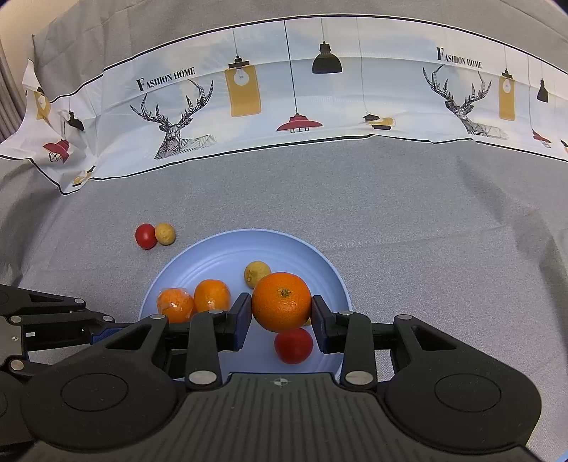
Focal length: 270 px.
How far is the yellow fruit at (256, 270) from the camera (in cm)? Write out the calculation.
Real size ~ 2.6 cm
Opposite edges: (245, 281), (265, 263)
Size in the image = sqrt((265 - 245)**2 + (281 - 263)**2) = 27 px
Distance from the camera = focal length * real size / size in the image = 270 * 2.6 / 27 = 26.0 cm
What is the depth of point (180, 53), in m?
0.399
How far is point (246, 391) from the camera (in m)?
0.052
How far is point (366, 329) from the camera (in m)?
0.086
